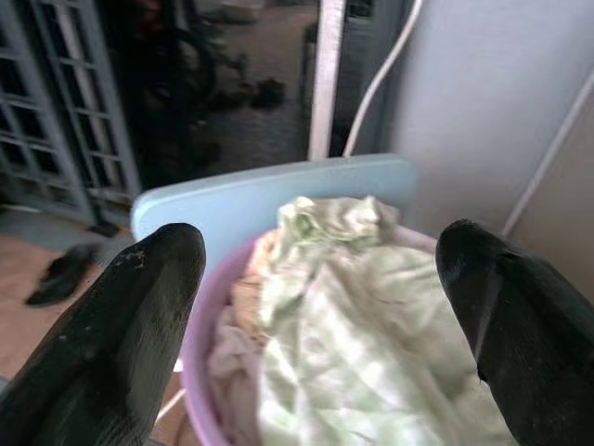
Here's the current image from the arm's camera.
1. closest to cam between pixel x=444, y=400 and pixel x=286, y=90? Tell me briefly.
Between pixel x=286, y=90 and pixel x=444, y=400, the nearer to the camera turns out to be pixel x=444, y=400.
